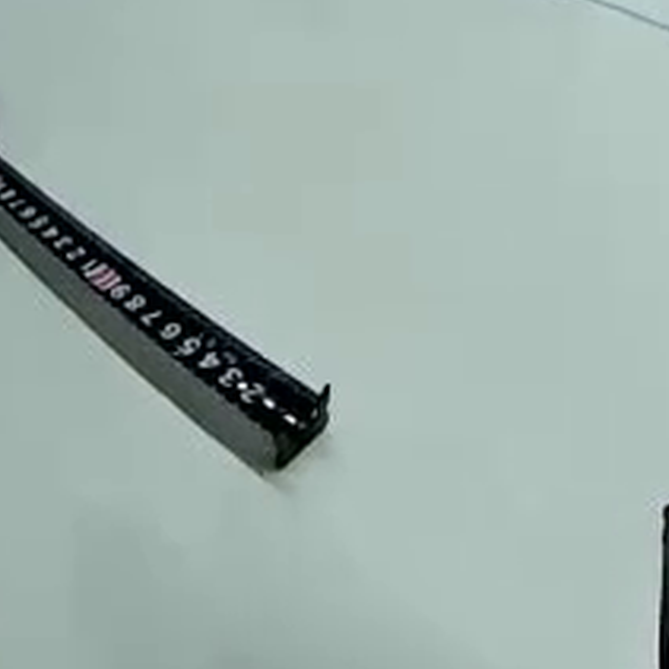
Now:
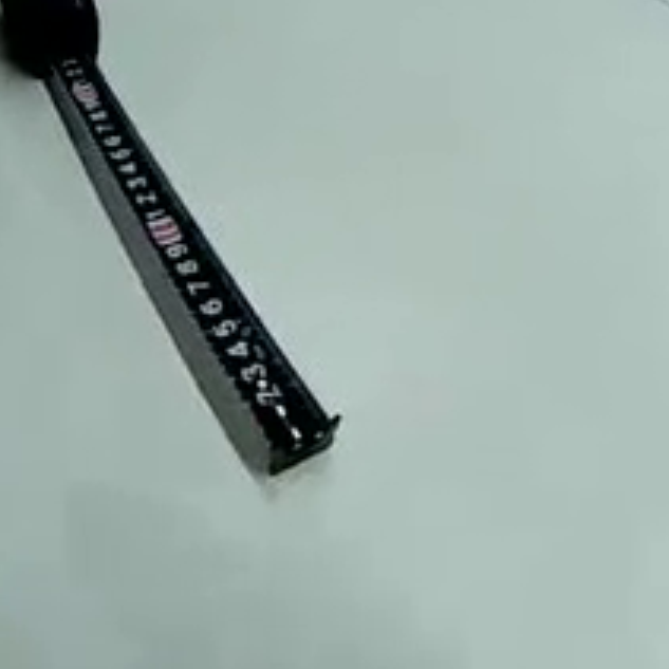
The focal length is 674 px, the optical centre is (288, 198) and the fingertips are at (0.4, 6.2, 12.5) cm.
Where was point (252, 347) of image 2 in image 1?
[222, 355]
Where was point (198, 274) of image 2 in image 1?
[147, 306]
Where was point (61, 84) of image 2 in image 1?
out of view
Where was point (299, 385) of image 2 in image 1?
[280, 374]
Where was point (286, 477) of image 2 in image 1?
[294, 467]
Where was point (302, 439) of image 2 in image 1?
[300, 423]
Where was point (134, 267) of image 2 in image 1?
[79, 317]
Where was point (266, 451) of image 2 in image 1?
[269, 445]
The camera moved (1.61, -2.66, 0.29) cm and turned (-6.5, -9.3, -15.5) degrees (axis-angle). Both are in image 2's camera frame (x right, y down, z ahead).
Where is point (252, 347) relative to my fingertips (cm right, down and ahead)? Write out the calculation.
Match in image 1: (222, 355)
Lens distortion: small
Corrected for the turn = (222, 355) rotated by (6.5, 9.3, 15.5) degrees = (302, 268)
Shift in y = 268 - 347 = -79 px
Pixels from centre = 268 - 198 = 70 px
Depth = (focal length * move down - pixels from centre * move ahead) / shift = (674 * (-2.66) - 70 * 0.29) / (-79) = (-1792.84 - 20.3) / (-79) = -1813.14 / (-79) = 23.0 cm
Right of the camera = (x - centre x) * depth / focal length = (252 - 288) * 23.0 / 674 = -1.2 cm
Down from the camera = (y - centre y) * depth / focal length = (347 - 198) * 23.0 / 674 = 5.1 cm
From the fingertips = (right, down, depth) - fingertips = (-1.2, 5.1, 23.0) - (0.4, 6.2, 12.5) = (-1.6, -1.1, 10.5) cm
If I closed now, would that point be between the fingertips? no
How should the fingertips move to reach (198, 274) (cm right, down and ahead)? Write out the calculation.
Match in image 1: (147, 306)
Lens distortion: small
Corrected for the turn = (147, 306) rotated by (6.5, 9.3, 15.5) degrees = (245, 202)
Shift in y = 202 - 274 = -72 px
Pixels from centre = 202 - 198 = 4 px
Depth = (focal length * move down - pixels from centre * move ahead) / shift = (674 * (-2.66) - 4 * 0.29) / (-72) = (-1792.84 - 1.16) / (-72) = -1794 / (-72) = 24.9 cm
Right of the camera = (x - centre x) * depth / focal length = (198 - 288) * 24.9 / 674 = -3.3 cm
Down from the camera = (y - centre y) * depth / focal length = (274 - 198) * 24.9 / 674 = 2.8 cm
From the fingertips = (right, down, depth) - fingertips = (-3.3, 2.8, 24.9) - (0.4, 6.2, 12.5) = (-3.7, -3.4, 12.4) cm
If I closed now, would that point be between the fingertips? no
